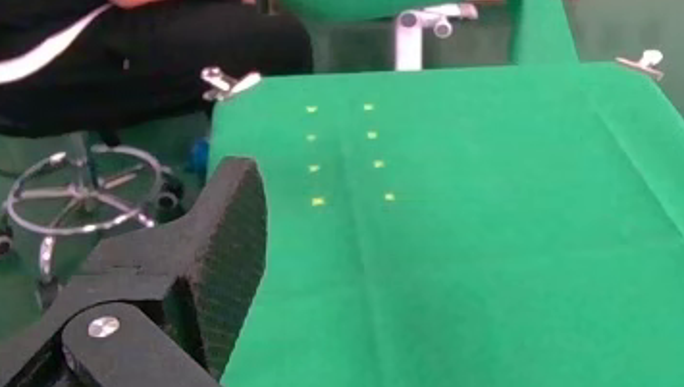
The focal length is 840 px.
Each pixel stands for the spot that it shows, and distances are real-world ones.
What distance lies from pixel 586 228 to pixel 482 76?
0.329 metres

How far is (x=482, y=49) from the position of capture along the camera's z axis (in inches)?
80.58

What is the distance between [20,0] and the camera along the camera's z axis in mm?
1257

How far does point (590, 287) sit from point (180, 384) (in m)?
0.729

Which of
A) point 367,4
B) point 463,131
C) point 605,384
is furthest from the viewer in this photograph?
point 367,4

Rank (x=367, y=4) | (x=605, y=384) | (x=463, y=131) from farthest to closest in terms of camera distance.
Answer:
(x=367, y=4) → (x=463, y=131) → (x=605, y=384)

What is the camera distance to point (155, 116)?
141.4cm

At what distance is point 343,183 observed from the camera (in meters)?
0.948

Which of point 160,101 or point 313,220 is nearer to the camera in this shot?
point 313,220

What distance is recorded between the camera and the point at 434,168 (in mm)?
953

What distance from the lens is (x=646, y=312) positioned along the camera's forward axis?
74.6 centimetres

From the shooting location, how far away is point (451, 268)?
0.820m

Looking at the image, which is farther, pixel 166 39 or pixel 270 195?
pixel 166 39

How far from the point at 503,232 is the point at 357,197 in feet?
0.549

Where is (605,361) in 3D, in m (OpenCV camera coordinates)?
(0.228, 0.145, 0.709)

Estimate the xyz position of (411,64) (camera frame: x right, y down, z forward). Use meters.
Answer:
(0.142, -0.259, 1.674)

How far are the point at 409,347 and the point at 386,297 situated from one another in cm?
6.7

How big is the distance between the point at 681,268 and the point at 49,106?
99.2cm

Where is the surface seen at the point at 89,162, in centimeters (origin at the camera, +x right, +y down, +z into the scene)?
(-46.3, -6.1, 166.9)

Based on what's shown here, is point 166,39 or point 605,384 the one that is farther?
point 166,39

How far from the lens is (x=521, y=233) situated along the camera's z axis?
850mm

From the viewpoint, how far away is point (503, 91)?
1.070 meters

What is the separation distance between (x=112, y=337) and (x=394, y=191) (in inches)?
32.51
